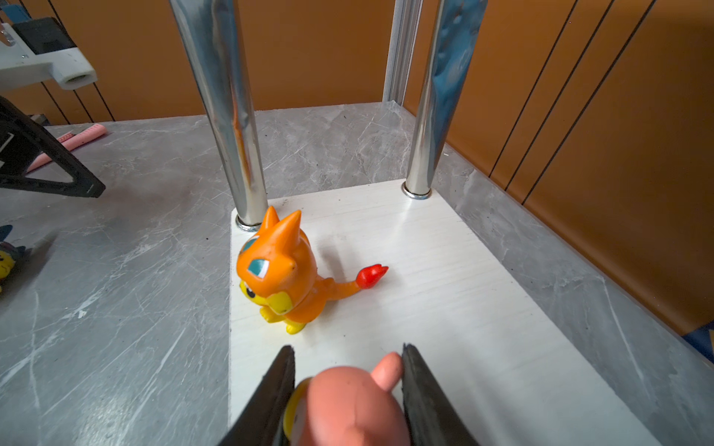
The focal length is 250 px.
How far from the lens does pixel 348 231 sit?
21.2 centimetres

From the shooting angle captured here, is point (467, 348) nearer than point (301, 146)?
Yes

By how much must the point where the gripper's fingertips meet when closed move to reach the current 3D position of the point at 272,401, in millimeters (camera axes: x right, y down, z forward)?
(-20, -3, -26)

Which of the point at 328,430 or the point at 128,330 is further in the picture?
the point at 128,330

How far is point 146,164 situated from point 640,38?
61.6 centimetres

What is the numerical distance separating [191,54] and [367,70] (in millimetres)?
544

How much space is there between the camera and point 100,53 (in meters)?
0.44

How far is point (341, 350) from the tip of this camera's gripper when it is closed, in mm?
55

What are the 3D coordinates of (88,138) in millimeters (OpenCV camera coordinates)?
(-421, -117, 405)

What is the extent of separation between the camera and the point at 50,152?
20.5cm

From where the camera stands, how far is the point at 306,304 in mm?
136

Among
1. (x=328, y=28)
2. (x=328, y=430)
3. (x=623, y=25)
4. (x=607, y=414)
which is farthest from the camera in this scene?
(x=328, y=28)

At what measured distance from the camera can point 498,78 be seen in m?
0.40

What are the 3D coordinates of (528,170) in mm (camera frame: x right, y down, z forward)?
(273, -64, 378)

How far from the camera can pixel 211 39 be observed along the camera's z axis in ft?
0.43

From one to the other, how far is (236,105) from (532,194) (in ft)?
1.37

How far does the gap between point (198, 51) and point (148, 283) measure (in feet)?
0.69

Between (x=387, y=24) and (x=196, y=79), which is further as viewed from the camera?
(x=387, y=24)

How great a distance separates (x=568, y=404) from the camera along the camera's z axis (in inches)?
5.22

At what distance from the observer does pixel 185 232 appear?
0.29 meters

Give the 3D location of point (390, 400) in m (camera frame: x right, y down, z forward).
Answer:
(0.013, 0.051, 0.074)

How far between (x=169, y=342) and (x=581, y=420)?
0.27 m

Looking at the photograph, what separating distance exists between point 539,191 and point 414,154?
26.0 cm

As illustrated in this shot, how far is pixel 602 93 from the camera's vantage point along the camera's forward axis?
285 millimetres

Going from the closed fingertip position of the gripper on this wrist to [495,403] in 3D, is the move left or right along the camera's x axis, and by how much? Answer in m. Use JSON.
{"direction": "right", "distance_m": 0.078}

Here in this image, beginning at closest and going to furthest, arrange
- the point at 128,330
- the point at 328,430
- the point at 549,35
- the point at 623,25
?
the point at 328,430 < the point at 128,330 < the point at 623,25 < the point at 549,35

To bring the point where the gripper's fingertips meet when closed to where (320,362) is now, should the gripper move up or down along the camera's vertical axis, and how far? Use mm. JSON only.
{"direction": "down", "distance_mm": 26}
